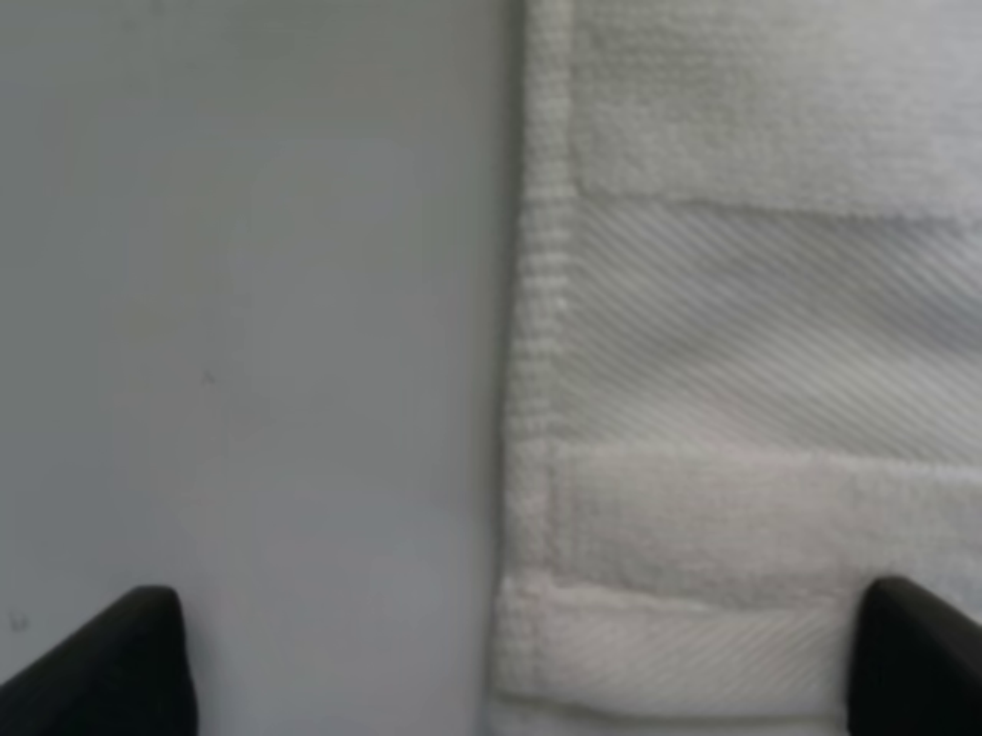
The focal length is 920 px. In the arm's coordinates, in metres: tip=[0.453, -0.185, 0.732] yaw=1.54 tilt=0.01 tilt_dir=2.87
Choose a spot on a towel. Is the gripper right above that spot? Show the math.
Towel: at (744, 410)
Going straight down, the gripper lands at: (523, 612)
Error right in the picture ≈ 0.025 m
Error up in the picture ≈ 0.028 m
Picture right, in the arm's axes = (cos(yaw), sin(yaw)) = (cos(1.54), sin(1.54)) = (0.031, 1.000)
Picture up, in the arm's axes = (-sin(yaw), cos(yaw)) = (-1.000, 0.031)
Move = error right · picture right + error up · picture up = 0.025 · (0.031, 1.000) + 0.028 · (-1.000, 0.031) = (-0.027, 0.026) m
New position = tip + move = (0.453, -0.185) + (-0.027, 0.026) = (0.426, -0.159) m
Length of the move = √((-0.027)² + 0.026²) = 0.037 m
Lined up (within 0.02 m)? 0.037 ≥ 0.02, so no
